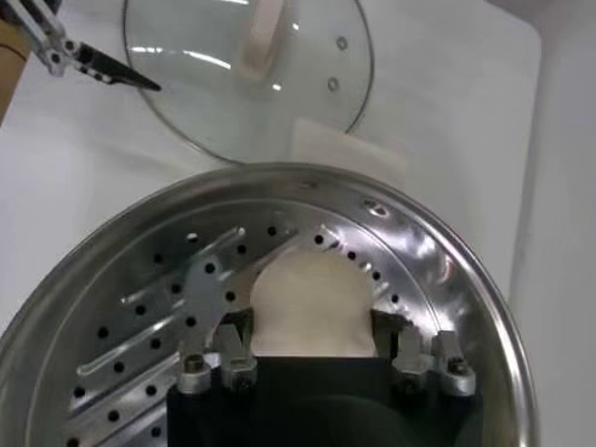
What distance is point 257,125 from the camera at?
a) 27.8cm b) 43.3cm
b
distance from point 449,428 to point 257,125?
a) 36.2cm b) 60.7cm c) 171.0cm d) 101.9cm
a
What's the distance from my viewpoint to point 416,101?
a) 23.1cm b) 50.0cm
b
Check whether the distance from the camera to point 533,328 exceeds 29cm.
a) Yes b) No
a
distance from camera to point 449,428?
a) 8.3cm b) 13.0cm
b
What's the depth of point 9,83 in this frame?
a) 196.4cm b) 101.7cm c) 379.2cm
b
